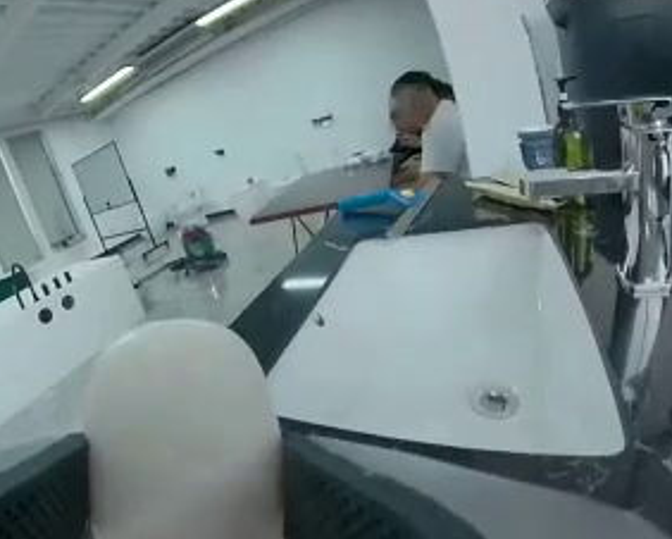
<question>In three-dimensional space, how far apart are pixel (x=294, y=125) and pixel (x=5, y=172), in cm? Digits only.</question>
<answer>421.8</answer>
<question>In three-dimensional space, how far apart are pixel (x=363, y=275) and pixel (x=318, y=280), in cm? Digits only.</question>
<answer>6.8</answer>
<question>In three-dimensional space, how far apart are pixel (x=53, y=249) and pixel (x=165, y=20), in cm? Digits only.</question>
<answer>351.3</answer>
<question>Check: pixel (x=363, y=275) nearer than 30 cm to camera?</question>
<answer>nope</answer>
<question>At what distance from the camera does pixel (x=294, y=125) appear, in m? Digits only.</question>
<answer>4.725</answer>
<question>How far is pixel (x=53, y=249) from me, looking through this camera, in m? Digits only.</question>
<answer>4.036</answer>
